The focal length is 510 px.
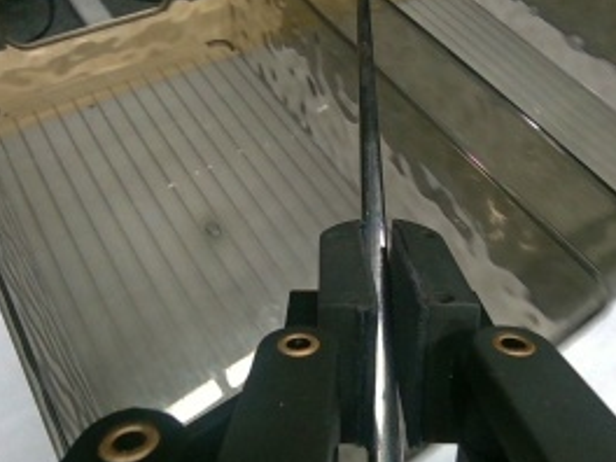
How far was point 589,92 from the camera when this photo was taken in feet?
1.058

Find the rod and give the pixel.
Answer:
[367, 127]

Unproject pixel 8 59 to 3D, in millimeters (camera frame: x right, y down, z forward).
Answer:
(-150, -86, 260)

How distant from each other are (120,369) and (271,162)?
12.4 centimetres

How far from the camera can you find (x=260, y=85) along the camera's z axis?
0.982 feet

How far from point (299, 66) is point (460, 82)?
8.5 centimetres

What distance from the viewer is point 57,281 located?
0.734ft

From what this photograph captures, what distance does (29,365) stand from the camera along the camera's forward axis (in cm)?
12.8

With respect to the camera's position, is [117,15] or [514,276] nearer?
[514,276]

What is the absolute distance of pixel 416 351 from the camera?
3.06 inches

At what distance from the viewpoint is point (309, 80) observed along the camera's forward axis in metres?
0.256

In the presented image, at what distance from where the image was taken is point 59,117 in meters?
0.276

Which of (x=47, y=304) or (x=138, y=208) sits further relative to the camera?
(x=138, y=208)

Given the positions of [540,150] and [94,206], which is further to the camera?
[94,206]

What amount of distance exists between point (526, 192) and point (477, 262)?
0.125ft

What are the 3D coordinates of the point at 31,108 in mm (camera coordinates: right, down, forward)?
(-149, -66, 279)

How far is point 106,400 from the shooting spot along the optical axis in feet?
0.648
